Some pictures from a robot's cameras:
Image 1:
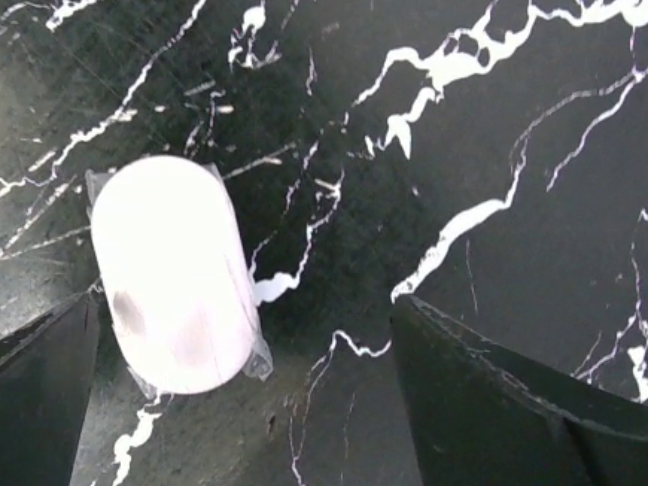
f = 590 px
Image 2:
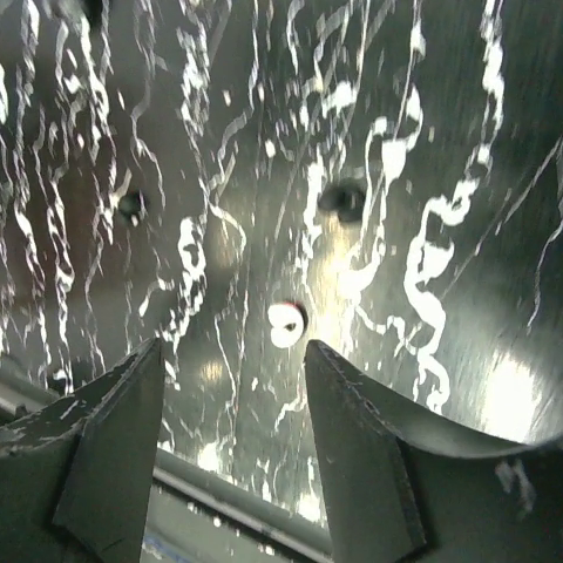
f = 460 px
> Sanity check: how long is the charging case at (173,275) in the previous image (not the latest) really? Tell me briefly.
Probably 6.6 cm.
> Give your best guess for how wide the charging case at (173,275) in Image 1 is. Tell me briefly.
3.9 cm or so.
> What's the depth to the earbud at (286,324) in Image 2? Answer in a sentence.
I'd estimate 30.9 cm.
